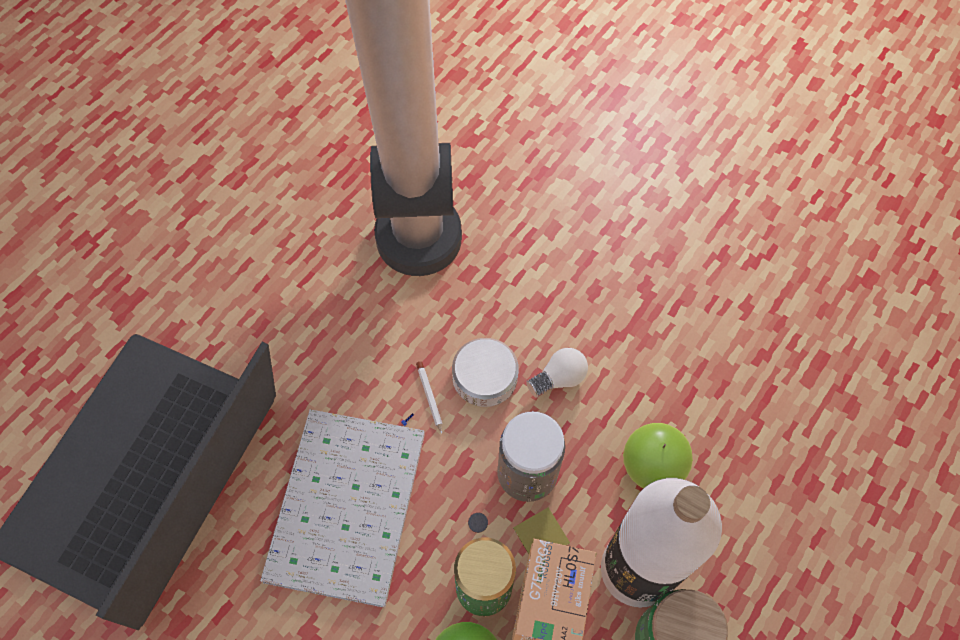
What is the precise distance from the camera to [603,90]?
1.414 meters

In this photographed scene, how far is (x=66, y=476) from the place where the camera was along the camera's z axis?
3.726 ft

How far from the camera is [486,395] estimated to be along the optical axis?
1161mm

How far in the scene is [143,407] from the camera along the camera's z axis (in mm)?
1175

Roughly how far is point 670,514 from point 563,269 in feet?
1.649

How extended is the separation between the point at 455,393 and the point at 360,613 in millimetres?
294

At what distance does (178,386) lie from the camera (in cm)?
118.7

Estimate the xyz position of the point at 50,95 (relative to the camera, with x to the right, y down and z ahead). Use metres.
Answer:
(-0.650, -0.340, 1.404)

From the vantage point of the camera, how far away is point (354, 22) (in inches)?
30.66

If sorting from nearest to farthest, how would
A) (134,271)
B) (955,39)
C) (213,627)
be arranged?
(213,627) → (134,271) → (955,39)

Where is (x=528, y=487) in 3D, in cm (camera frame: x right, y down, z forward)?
(5.6, 19.4, 107.4)

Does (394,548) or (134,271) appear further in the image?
(134,271)

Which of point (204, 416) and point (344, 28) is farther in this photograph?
point (344, 28)

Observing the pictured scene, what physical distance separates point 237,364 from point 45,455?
0.257m

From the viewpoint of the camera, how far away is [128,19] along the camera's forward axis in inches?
57.89

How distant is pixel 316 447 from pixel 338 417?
0.152ft

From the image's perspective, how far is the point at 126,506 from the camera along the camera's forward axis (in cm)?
112.0
